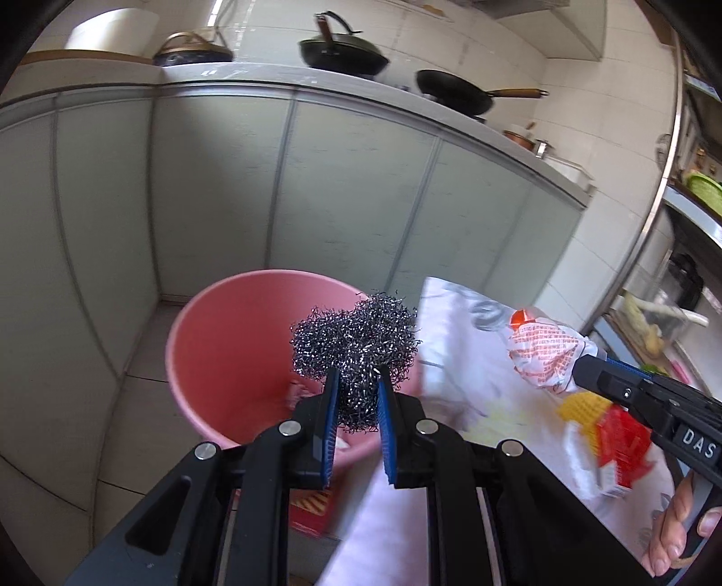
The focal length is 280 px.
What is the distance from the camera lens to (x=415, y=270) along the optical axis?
911 mm

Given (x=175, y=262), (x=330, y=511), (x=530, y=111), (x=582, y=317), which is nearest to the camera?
(x=330, y=511)

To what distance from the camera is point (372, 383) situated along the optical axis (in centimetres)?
11.6

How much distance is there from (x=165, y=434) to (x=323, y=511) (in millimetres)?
470

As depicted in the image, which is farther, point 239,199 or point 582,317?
point 582,317

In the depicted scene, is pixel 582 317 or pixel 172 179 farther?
pixel 582 317

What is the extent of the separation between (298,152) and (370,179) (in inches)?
8.05

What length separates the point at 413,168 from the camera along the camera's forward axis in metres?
0.68

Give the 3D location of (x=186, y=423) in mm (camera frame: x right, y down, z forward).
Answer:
(-430, 293, 550)

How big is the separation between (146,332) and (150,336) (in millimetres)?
23

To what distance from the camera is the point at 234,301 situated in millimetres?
285

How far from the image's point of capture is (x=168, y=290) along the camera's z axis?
0.77m

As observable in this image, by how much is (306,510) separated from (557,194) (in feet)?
3.86

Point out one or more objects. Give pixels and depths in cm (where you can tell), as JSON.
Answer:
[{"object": "pink bucket", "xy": [226, 342], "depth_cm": 28.9}, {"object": "metal rack", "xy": [652, 217]}]

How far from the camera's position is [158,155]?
1.665 feet

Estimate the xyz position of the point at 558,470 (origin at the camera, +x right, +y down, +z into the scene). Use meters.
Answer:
(0.202, 0.166, 0.189)

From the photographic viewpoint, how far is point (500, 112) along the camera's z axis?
104.0 centimetres

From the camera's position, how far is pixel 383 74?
89.6cm
